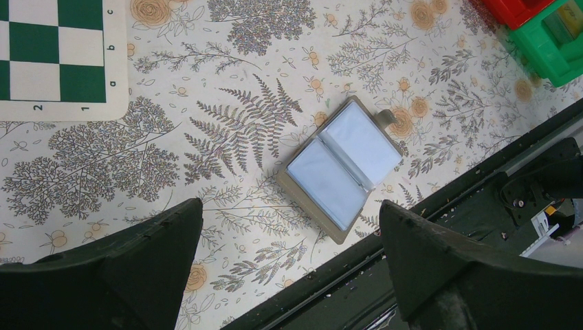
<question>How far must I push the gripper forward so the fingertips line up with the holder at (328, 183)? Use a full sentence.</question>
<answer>Projected onto the approach axis, the distance from the fingertips to the holder at (328, 183) comes to 11.7 centimeters.</answer>
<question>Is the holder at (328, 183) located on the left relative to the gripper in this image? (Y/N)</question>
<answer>N</answer>
